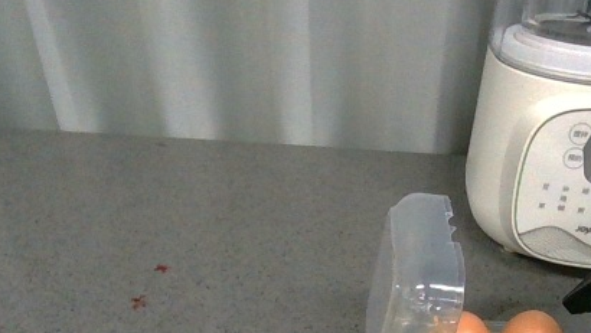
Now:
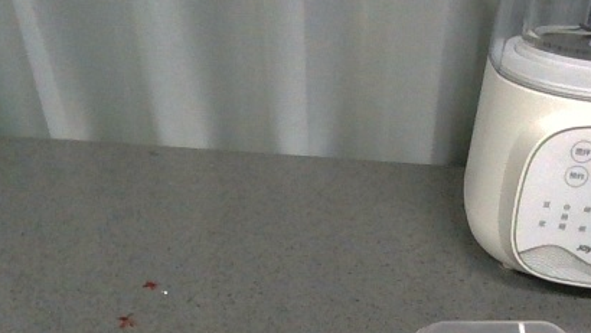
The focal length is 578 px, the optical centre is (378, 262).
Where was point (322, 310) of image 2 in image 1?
[328, 291]
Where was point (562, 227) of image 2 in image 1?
[562, 208]
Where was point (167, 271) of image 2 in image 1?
[177, 256]
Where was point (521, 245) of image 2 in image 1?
[521, 227]
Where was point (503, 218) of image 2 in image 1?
[504, 201]
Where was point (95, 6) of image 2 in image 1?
[104, 0]
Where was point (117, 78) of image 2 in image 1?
[125, 71]
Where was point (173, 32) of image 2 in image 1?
[180, 25]
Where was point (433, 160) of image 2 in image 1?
[435, 149]
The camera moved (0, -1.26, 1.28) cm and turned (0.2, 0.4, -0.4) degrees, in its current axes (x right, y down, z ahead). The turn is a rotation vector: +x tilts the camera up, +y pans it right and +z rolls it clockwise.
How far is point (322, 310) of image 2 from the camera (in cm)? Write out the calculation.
Match in image 1: (328, 291)
Lens distortion: small
With the camera's turn undone = (328, 291) rotated by (-0.2, -0.4, 0.4) degrees = (324, 293)
Shift in y = 293 - 310 = -17 px
Pixels from centre = 293 - 262 = 31 px
Depth = (focal length × move down - pixels from centre × move ahead) / shift = (578 × (-1.26) - 31 × 1.28) / (-17) = (-728.28 - 39.68) / (-17) = -767.96 / (-17) = 45.2 cm
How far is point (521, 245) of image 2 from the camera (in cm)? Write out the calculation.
Match in image 1: (521, 227)
Lens distortion: small
With the camera's turn undone = (521, 227) rotated by (-0.2, -0.4, 0.4) degrees = (517, 230)
Shift in y = 230 - 245 = -15 px
Pixels from centre = 230 - 262 = -32 px
Depth = (focal length × move down - pixels from centre × move ahead) / shift = (578 × (-1.26) - (-32) × 1.28) / (-15) = (-728.28 - (-40.96)) / (-15) = -687.32 / (-15) = 45.8 cm
